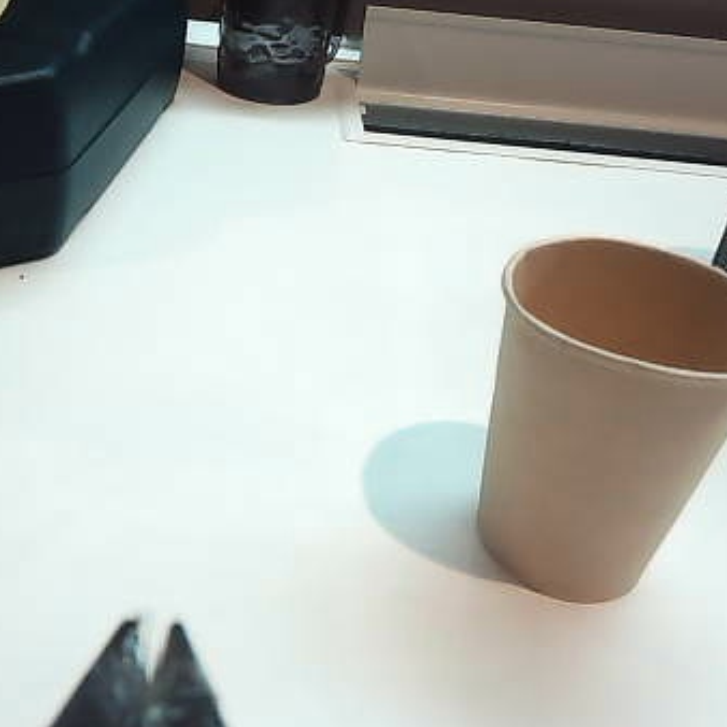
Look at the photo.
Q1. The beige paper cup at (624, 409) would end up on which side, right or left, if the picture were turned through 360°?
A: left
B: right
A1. B

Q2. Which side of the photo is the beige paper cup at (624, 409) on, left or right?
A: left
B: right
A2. B

